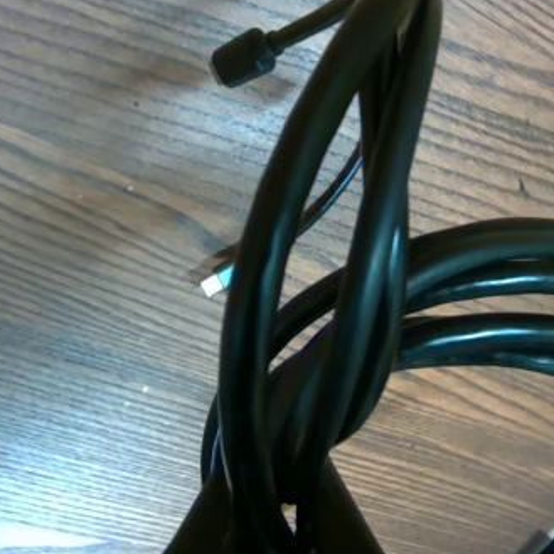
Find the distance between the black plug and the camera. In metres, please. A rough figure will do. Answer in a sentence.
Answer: The black plug lies at roughly 0.21m from the camera.
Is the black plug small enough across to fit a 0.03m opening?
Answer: yes
